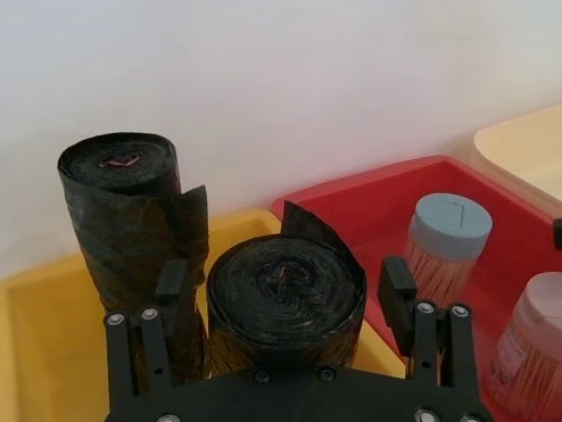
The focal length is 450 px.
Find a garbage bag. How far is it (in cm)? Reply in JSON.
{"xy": [286, 307], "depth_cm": 12.3}
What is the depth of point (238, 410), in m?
0.115
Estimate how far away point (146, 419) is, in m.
0.115
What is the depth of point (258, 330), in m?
0.134
